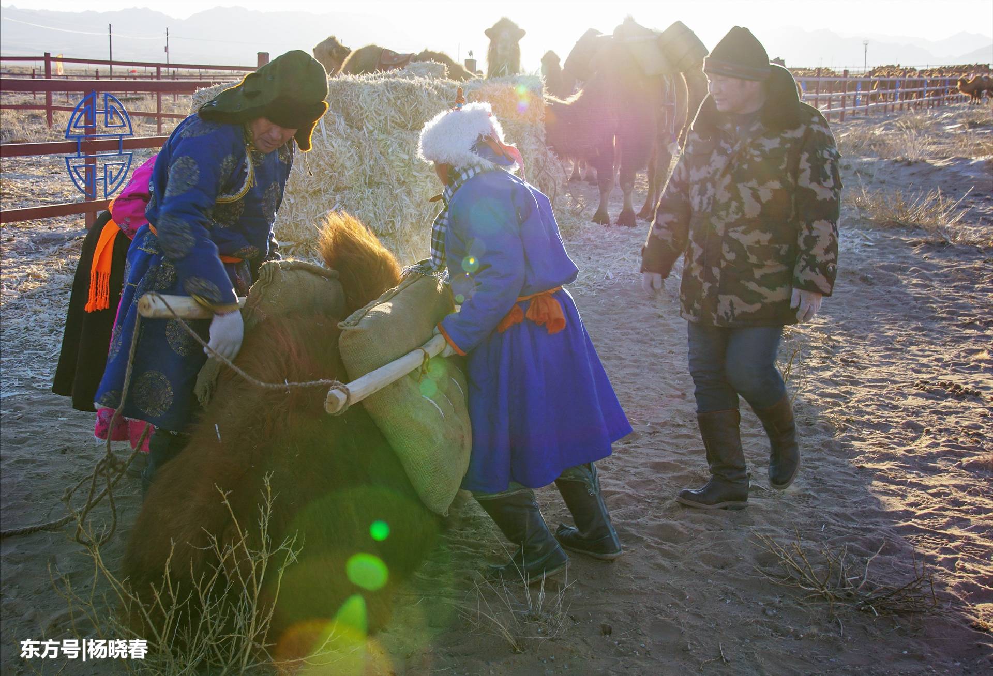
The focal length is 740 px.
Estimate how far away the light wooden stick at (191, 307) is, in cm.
203.1
